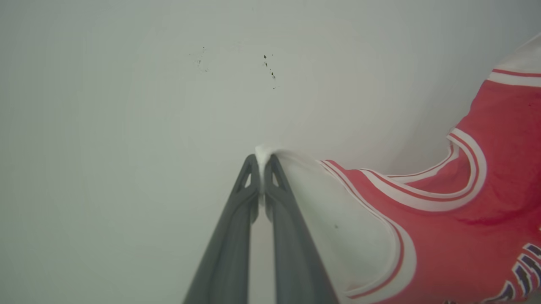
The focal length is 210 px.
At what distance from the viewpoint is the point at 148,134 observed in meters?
0.315

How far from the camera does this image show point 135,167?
1.008 feet

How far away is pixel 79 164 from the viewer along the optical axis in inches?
11.31

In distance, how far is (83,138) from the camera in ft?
0.957

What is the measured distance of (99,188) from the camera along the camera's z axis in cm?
30.4
